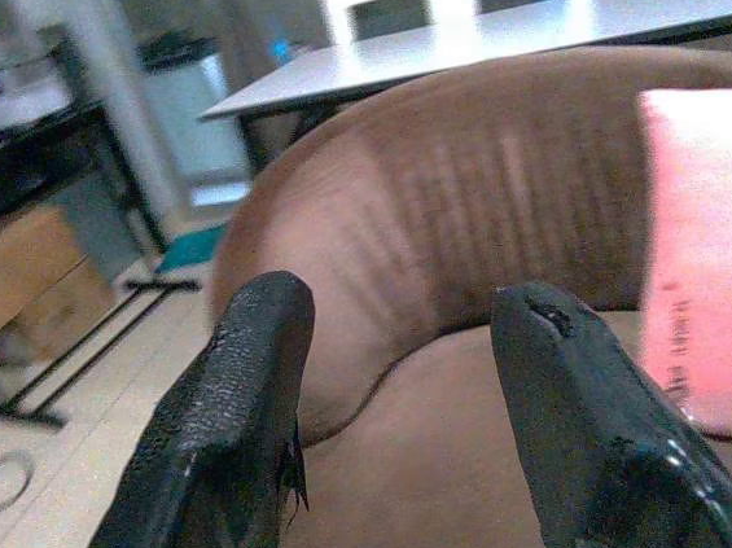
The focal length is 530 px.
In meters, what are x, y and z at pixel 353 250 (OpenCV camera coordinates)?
(-0.017, -0.033, 0.750)

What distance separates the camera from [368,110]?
826 mm

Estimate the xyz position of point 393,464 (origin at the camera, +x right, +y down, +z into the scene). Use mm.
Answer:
(33, 230, 640)

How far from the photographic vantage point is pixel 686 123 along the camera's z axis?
58.1cm

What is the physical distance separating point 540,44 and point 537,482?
3.219 ft

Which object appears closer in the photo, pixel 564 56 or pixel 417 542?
pixel 417 542

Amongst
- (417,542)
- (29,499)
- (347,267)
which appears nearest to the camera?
(417,542)

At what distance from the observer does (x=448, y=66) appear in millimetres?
929

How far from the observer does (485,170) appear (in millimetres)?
789

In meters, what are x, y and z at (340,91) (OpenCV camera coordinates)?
(-0.047, -0.343, 0.984)

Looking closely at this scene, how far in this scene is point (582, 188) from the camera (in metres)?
0.77

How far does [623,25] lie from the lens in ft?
3.00

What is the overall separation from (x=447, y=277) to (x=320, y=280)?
0.22 meters

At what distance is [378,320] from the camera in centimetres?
77.8

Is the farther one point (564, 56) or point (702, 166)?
point (564, 56)

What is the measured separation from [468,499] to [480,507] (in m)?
0.01

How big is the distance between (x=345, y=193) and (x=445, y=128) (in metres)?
0.19

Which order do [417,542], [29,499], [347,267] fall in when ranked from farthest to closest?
[29,499]
[347,267]
[417,542]

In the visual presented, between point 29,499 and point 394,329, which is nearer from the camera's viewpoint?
point 394,329

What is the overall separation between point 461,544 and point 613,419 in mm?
542

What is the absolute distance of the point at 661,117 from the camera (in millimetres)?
608

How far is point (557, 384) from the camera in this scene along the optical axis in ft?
0.24

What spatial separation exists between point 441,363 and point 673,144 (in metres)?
0.42
